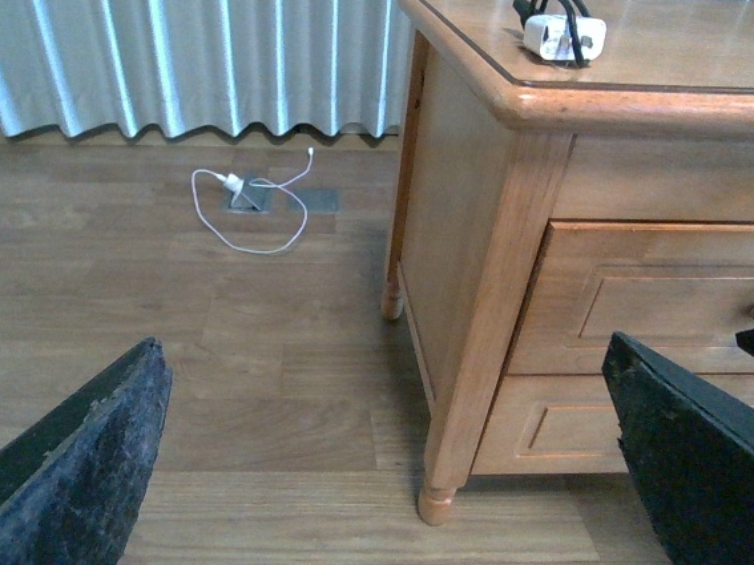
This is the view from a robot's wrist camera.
approach-axis distance from the fingertips to the drawer at (669,285)	0.25m
TCP lateral offset to the drawer at (669,285)	0.25m to the right
